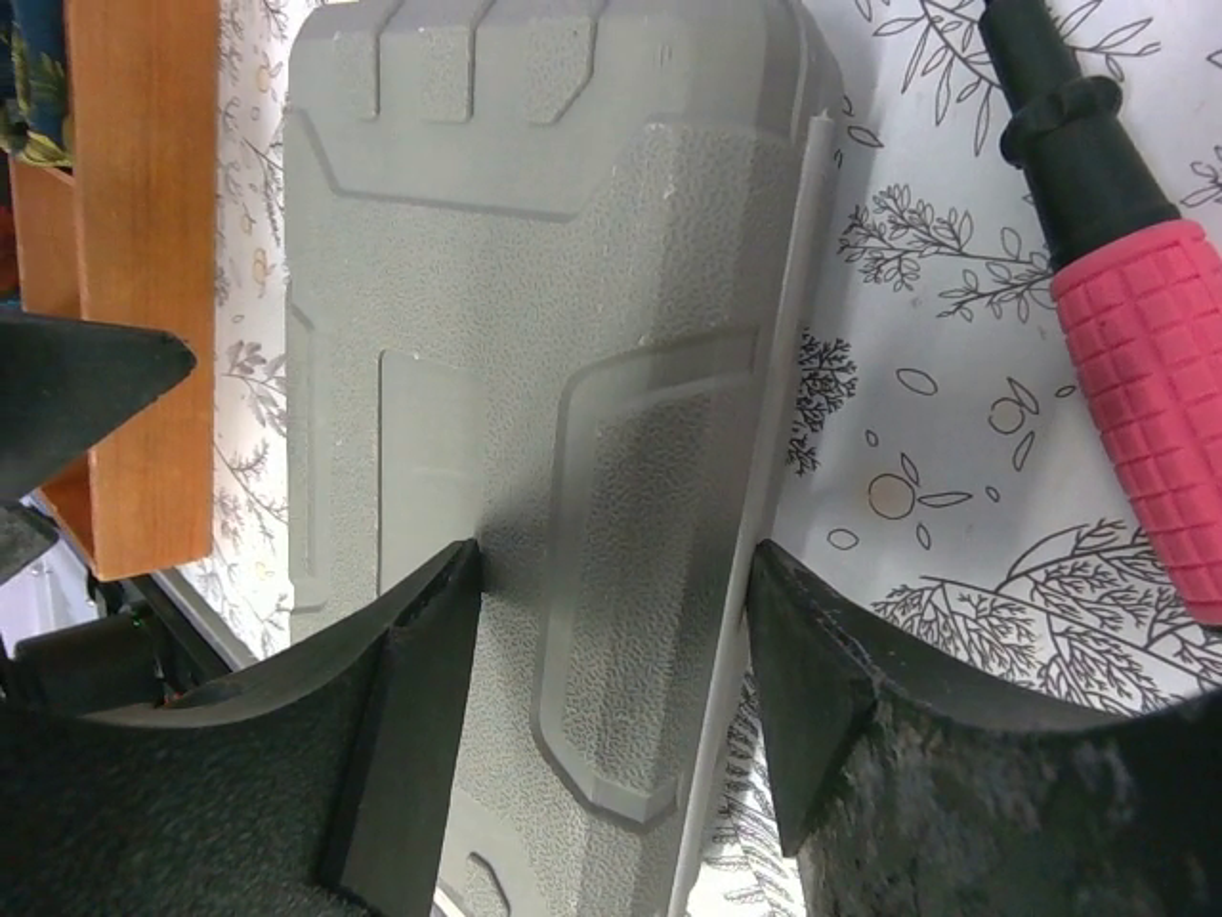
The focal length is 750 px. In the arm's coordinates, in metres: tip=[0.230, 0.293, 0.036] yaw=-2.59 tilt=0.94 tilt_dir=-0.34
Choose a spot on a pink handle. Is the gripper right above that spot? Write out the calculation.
Pink handle: pixel (1138, 304)
Going straight down, the gripper lands at: (614, 560)
Gap right in the picture: about 0.081 m
Gap up in the picture: about 0.048 m
Picture right, in the arm's axes = (cos(yaw), sin(yaw)) = (cos(-2.59), sin(-2.59)) = (-0.852, -0.524)
Picture up, in the arm's axes = (-sin(yaw), cos(yaw)) = (0.524, -0.852)
Move = gap right * picture right + gap up * picture up = 0.081 * (-0.852, -0.524) + 0.048 * (0.524, -0.852) = (-0.044, -0.083) m
Goal = tip + move = (0.230, 0.293) + (-0.044, -0.083) = (0.186, 0.210) m
Length of the move = sqrt((-0.044)^2 + (-0.083)^2) = 0.094 m
Lined up (within 0.02 m)? 0.094 >= 0.02, so no
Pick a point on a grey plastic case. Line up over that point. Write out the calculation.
Grey plastic case: pixel (541, 191)
Going straight down, the gripper lands at: (614, 560)
Gap right in the picture: about 0.001 m
Gap up in the picture: about 0.068 m
Picture right, in the arm's axes = (cos(yaw), sin(yaw)) = (cos(-2.59), sin(-2.59)) = (-0.852, -0.524)
Picture up, in the arm's axes = (-sin(yaw), cos(yaw)) = (0.524, -0.852)
Move = gap right * picture right + gap up * picture up = 0.001 * (-0.852, -0.524) + 0.068 * (0.524, -0.852) = (0.035, -0.058) m
Goal = tip + move = (0.230, 0.293) + (0.035, -0.058) = (0.265, 0.235) m
Length of the move = sqrt(0.035^2 + (-0.058)^2) = 0.068 m
Lined up already (within 0.02 m)? 0.068 >= 0.02, so no
